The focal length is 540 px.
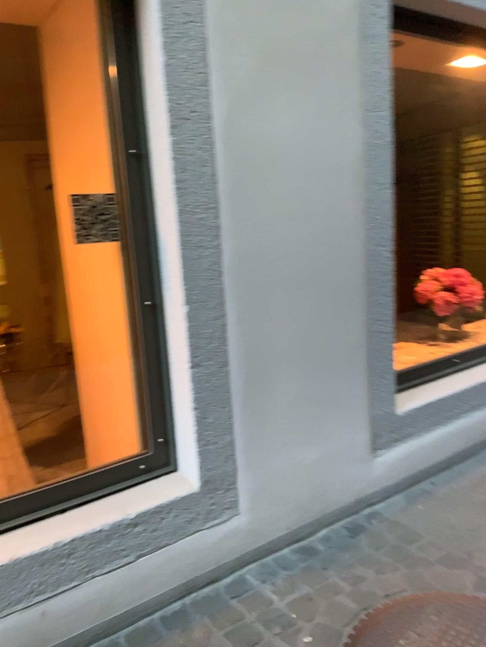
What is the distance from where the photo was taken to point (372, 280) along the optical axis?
6.97 ft

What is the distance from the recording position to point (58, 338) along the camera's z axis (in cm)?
472

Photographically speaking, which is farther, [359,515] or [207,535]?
[359,515]

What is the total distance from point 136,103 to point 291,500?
4.85 feet

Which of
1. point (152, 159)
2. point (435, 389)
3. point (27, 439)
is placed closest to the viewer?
point (152, 159)

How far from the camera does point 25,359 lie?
4.03m

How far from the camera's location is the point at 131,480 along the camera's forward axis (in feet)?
5.89

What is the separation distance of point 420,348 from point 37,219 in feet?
10.8

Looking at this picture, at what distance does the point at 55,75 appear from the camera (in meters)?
4.35

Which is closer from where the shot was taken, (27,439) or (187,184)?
(187,184)

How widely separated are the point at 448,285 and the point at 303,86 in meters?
1.97

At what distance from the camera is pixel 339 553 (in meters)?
1.96

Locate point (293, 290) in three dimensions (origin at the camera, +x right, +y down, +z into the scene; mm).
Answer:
(183, -91, 1914)

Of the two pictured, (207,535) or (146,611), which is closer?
(146,611)

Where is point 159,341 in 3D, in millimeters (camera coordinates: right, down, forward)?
(-273, 82, 1788)

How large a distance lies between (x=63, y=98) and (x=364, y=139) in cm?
323

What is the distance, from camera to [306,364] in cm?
199

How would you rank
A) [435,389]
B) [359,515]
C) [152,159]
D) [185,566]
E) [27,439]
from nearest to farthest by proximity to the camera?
[152,159], [185,566], [359,515], [435,389], [27,439]

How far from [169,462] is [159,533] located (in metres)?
0.24

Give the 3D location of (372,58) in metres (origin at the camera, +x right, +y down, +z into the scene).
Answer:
(0.49, -0.96, 2.02)

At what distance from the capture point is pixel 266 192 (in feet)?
5.91

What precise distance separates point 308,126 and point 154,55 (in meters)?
0.58

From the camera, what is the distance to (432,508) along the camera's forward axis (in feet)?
7.35
